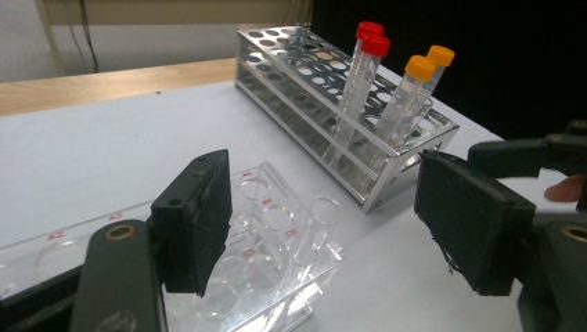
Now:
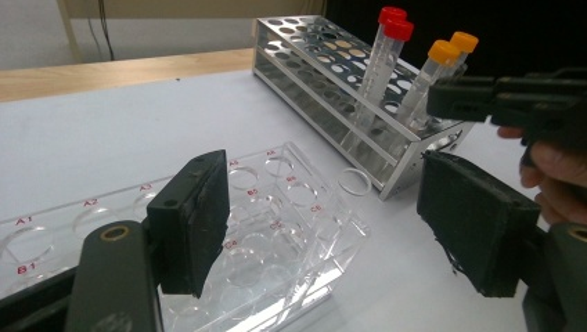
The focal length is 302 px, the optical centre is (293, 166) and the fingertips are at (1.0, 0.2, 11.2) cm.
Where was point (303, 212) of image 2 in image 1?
[279, 236]
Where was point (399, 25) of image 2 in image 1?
[376, 41]
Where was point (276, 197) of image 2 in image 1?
[251, 221]
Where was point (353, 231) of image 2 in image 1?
[329, 255]
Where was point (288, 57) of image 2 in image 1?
[270, 69]
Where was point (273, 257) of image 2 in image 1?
[250, 282]
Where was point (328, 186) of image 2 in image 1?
[304, 207]
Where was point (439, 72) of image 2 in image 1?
[417, 87]
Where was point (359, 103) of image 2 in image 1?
[339, 116]
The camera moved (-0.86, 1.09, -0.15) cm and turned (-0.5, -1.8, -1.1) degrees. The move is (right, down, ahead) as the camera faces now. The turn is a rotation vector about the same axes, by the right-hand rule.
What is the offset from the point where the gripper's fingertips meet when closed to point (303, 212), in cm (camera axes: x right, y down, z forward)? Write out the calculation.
In image 1: (279, 236)
Lens distortion: small
Corrected for the turn = (279, 236) rotated by (0.5, 1.8, 1.1) degrees = (287, 233)
Shift in y = 233 - 212 = 21 px
Pixels from centre = 233 - 166 = 67 px
Depth = (focal length × move down - pixels from centre × move ahead) / shift = (302 × 1.09 - 67 × (-0.15)) / 21 = (329.18 - (-10.05)) / 21 = 339.23 / 21 = 16.2 cm
Right of the camera = (x - centre x) × depth / focal length = (303 - 293) × 16.2 / 302 = 0.5 cm
Down from the camera = (y - centre y) × depth / focal length = (212 - 166) × 16.2 / 302 = 2.5 cm
Offset = (right, down, depth) - fingertips = (0.5, 2.5, 16.2) - (1.0, 0.2, 11.2) = (-0.5, 2.3, 5.0) cm
Between the fingers? no
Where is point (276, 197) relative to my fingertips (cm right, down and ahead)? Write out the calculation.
In image 1: (251, 221)
Lens distortion: small
Corrected for the turn = (251, 221) rotated by (0.5, 1.8, 1.1) degrees = (260, 217)
Shift in y = 217 - 197 = 20 px
Pixels from centre = 217 - 166 = 51 px
Depth = (focal length × move down - pixels from centre × move ahead) / shift = (302 × 1.09 - 51 × (-0.15)) / 20 = (329.18 - (-7.65)) / 20 = 336.83 / 20 = 16.8 cm
Right of the camera = (x - centre x) × depth / focal length = (276 - 293) × 16.8 / 302 = -0.9 cm
Down from the camera = (y - centre y) × depth / focal length = (197 - 166) × 16.8 / 302 = 1.7 cm
Offset = (right, down, depth) - fingertips = (-0.9, 1.7, 16.8) - (1.0, 0.2, 11.2) = (-1.9, 1.5, 5.6) cm
Between the fingers? no
